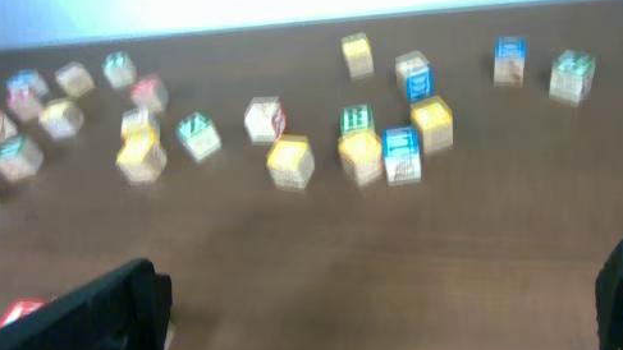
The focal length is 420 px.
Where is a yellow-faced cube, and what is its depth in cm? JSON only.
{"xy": [433, 119], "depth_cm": 38.0}
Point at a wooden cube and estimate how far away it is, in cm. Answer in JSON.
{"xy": [265, 116], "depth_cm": 42.9}
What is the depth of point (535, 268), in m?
0.290
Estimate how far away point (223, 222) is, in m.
0.370
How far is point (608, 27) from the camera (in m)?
0.505
